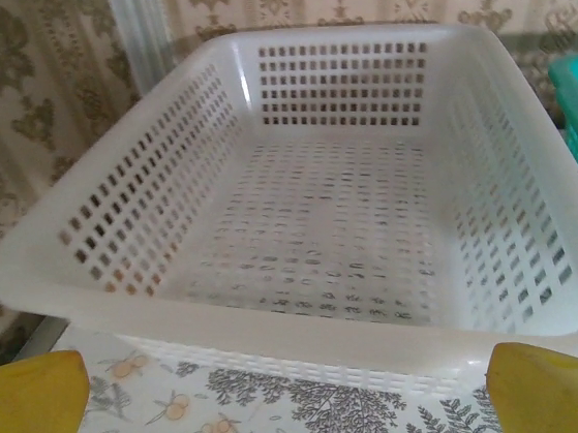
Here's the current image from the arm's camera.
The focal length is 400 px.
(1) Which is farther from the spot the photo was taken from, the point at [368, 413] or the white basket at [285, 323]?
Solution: point at [368, 413]
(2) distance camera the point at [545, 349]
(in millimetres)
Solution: 86
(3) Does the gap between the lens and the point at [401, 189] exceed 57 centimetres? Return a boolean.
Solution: false
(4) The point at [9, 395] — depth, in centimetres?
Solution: 7.0
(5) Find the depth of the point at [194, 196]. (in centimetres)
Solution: 34.2
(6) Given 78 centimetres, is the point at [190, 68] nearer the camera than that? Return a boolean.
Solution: true
